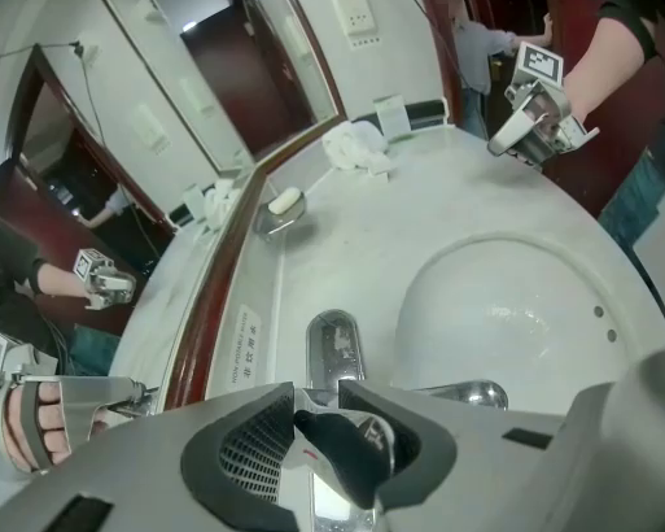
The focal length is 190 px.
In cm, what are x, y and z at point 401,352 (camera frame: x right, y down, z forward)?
(7.7, 9.4, 19.9)

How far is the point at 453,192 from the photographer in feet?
1.129

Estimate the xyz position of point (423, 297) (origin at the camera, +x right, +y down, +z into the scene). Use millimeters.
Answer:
(119, 40, 243)

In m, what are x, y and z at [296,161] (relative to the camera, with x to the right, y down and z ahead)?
(-0.087, -0.263, 0.459)

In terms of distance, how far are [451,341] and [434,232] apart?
16.9cm

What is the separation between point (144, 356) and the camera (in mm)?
295

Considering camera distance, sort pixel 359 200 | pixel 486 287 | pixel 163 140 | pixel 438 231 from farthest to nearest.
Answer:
pixel 163 140 → pixel 359 200 → pixel 438 231 → pixel 486 287

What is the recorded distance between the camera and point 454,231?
0.283 meters

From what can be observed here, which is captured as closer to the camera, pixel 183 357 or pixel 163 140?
pixel 183 357

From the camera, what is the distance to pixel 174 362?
0.109 m

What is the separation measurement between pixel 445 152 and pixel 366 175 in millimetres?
235

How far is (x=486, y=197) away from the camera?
1.021 feet

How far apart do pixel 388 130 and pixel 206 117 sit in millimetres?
586

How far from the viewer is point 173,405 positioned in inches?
3.56

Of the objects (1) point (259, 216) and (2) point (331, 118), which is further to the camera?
(2) point (331, 118)

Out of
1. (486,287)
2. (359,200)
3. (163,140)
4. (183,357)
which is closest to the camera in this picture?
(183,357)

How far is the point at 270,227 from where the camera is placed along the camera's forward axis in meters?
0.289

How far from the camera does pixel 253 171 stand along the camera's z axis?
35.6cm

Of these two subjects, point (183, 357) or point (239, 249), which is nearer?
point (183, 357)

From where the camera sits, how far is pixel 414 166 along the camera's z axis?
0.448 meters

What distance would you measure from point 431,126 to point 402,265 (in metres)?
0.624

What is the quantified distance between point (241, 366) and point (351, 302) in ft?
0.504

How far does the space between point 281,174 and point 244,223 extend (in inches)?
9.25
